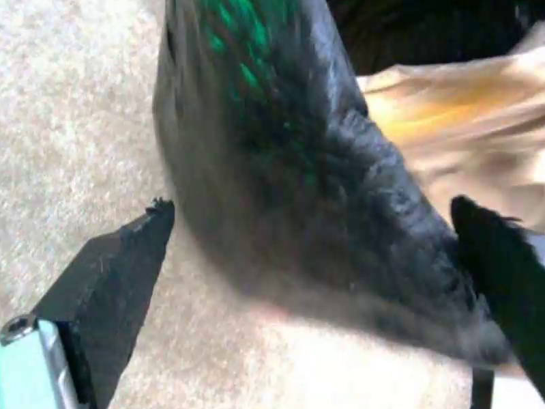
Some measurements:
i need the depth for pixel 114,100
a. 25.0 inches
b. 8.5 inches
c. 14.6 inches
c
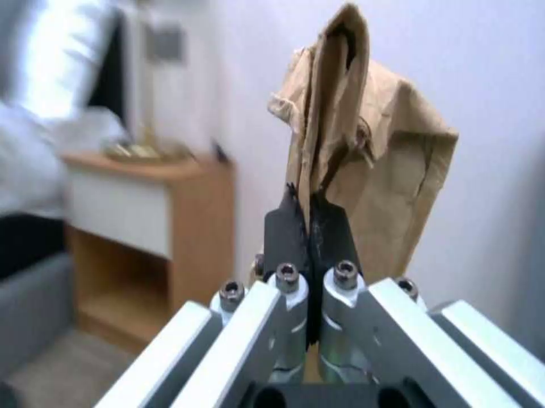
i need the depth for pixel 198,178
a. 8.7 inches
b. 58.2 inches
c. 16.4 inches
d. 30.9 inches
d
